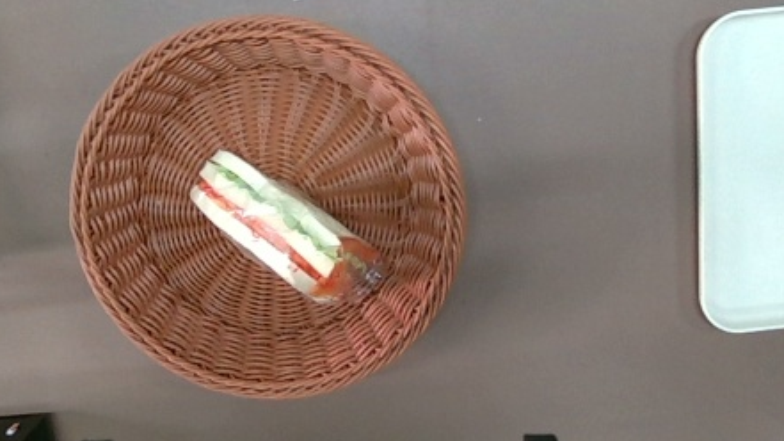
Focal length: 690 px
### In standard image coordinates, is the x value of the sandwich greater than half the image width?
no

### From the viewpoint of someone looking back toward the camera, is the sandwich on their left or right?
right

